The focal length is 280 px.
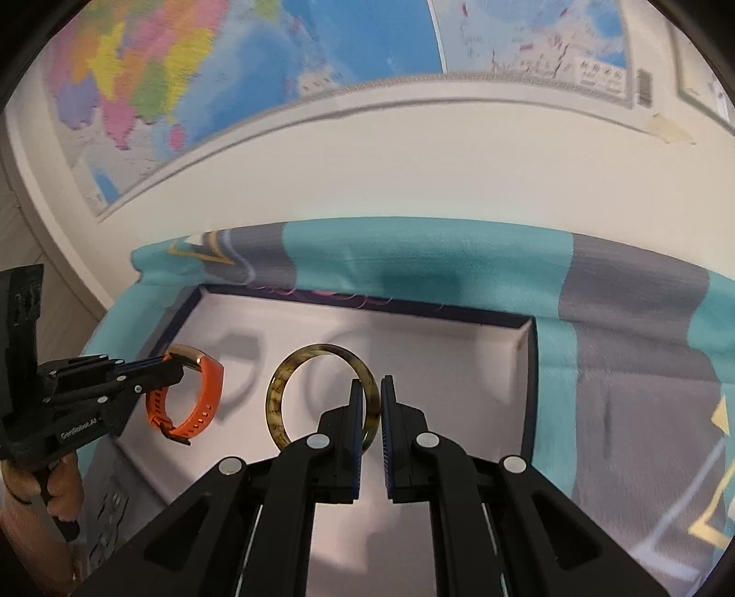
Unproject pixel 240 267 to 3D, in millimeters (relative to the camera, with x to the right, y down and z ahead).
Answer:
(-157, -61, 315)

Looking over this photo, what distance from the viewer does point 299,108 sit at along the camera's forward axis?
0.169 meters

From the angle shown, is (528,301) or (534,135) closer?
(534,135)

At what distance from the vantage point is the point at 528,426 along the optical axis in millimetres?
115

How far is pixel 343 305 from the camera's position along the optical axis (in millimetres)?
197

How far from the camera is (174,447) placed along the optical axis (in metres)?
0.171

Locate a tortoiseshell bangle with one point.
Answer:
(275, 400)

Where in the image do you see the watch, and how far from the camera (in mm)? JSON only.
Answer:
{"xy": [209, 400], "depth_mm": 144}

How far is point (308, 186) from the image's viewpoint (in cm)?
22.7

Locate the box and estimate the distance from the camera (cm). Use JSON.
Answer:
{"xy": [482, 368], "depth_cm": 16.4}

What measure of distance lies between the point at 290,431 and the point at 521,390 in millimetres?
143

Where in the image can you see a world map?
[183, 69]

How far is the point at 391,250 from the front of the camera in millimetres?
225

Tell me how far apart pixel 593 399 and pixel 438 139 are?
0.655ft

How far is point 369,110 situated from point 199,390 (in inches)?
10.13

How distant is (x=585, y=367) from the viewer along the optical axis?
0.142 meters

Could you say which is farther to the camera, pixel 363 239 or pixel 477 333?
pixel 363 239

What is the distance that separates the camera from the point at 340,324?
0.205 meters

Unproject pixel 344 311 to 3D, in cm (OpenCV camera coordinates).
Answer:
(-1.8, -0.4, 20.0)

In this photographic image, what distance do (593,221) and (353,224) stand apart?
200 millimetres

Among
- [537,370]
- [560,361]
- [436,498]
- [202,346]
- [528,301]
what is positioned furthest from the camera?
[202,346]
